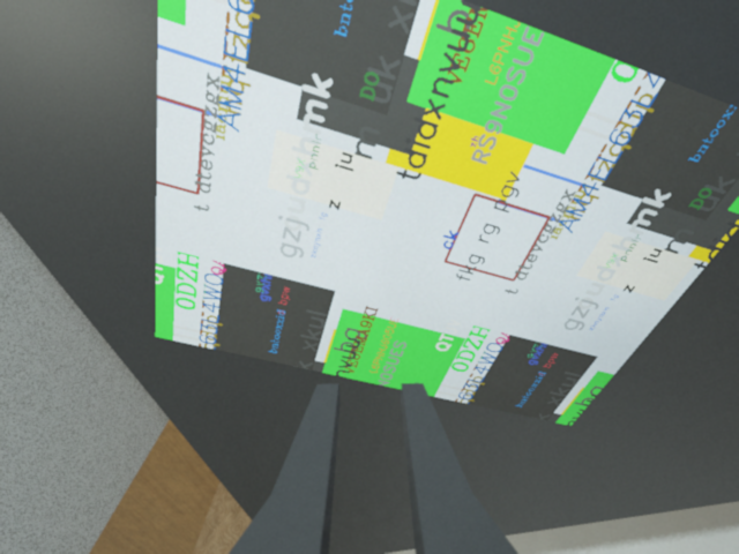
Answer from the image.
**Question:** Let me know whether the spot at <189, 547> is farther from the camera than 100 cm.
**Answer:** Yes

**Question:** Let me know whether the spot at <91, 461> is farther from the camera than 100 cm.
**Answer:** No

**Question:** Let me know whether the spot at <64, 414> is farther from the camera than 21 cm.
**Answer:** Yes

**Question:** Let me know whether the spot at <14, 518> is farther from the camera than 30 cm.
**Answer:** Yes

